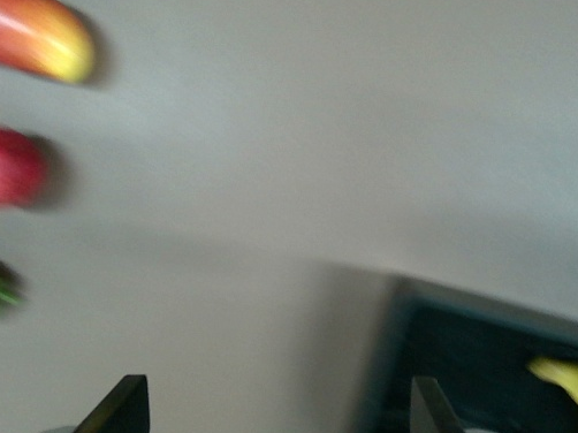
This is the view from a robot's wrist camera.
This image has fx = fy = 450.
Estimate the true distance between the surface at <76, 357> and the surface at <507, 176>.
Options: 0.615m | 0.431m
0.431m
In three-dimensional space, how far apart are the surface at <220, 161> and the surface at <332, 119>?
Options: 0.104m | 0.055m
0.104m
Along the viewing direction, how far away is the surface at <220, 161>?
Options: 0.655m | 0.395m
0.395m
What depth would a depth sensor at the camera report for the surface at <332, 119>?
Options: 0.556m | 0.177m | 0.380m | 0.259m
0.380m
